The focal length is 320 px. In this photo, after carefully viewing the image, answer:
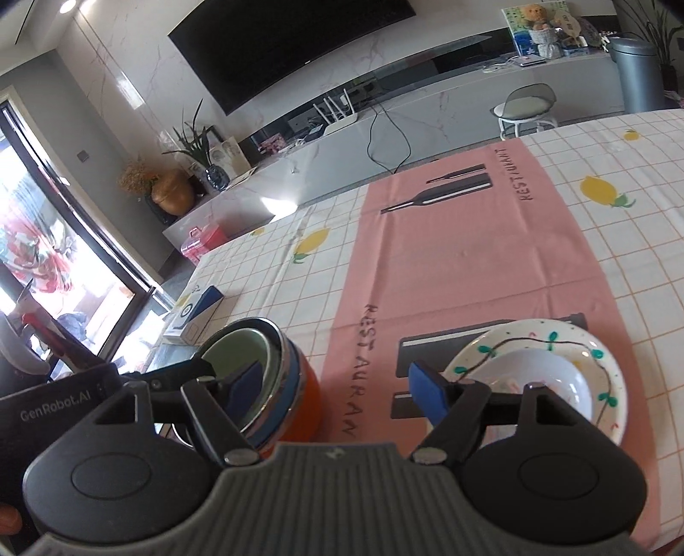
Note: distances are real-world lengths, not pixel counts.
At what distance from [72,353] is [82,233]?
4.822 feet

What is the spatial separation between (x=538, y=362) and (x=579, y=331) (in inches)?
1.62

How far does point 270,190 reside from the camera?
1741 mm

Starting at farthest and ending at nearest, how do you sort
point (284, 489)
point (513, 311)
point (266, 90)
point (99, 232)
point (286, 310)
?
point (99, 232) → point (266, 90) → point (286, 310) → point (513, 311) → point (284, 489)

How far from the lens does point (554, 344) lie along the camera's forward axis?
0.625ft

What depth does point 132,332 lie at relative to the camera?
6.856 ft

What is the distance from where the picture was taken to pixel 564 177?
0.313 m

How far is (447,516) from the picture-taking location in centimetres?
3.9

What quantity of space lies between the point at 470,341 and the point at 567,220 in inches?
7.09

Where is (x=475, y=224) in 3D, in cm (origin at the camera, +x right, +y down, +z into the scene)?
(16.1, -7.4, 34.4)

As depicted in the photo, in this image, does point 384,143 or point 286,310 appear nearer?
point 286,310

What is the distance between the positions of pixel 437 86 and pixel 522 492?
160.7 centimetres

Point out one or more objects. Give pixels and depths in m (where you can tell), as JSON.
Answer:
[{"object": "white dotted plate", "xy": [608, 377]}, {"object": "green bowl", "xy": [239, 345], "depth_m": 0.258}, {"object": "dark-rimmed orange bowl", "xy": [306, 410], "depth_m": 0.226}, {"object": "small white bowl", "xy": [550, 381]}]

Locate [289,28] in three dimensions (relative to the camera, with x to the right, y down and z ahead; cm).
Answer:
(-22.9, -125.9, 116.5)

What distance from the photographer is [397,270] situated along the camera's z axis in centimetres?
36.2

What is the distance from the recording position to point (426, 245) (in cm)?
36.5

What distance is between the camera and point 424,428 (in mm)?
221

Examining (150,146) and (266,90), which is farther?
(150,146)
